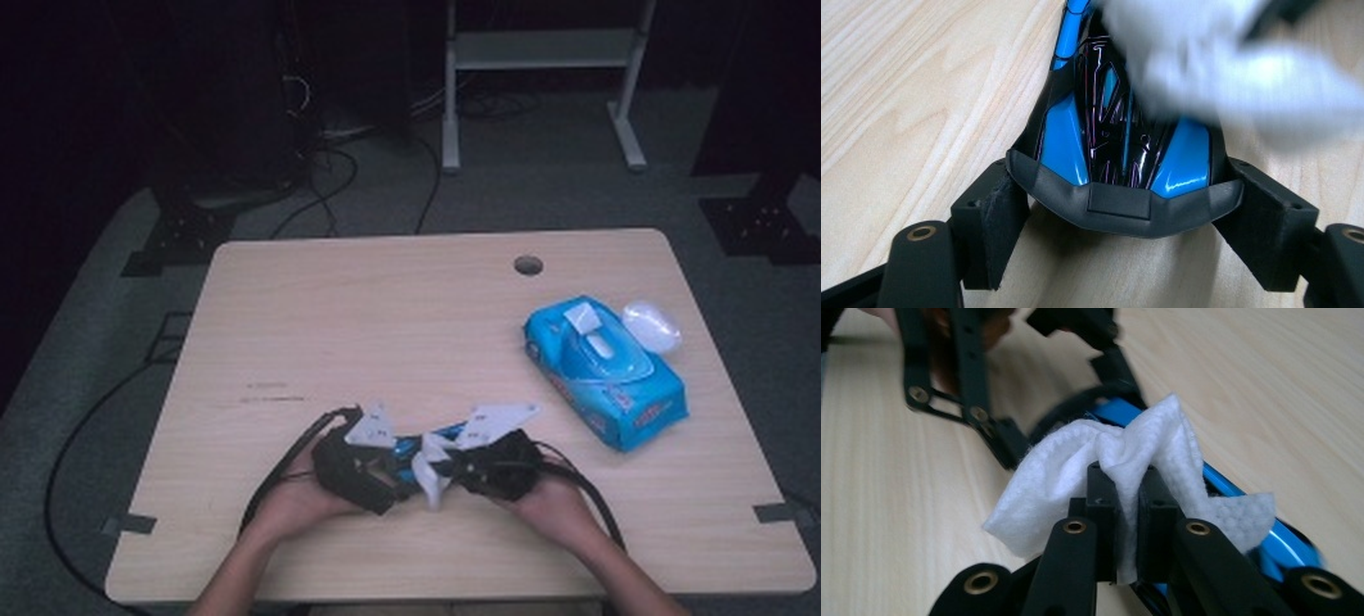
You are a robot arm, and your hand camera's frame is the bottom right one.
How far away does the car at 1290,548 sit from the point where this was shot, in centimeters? 9.4
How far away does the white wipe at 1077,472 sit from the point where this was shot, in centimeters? 9.2
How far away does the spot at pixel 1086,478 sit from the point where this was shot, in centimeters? 9.1
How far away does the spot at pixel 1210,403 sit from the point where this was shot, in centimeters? 19.3
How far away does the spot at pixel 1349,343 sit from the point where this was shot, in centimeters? 23.7
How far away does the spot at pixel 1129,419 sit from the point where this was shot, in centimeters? 14.4
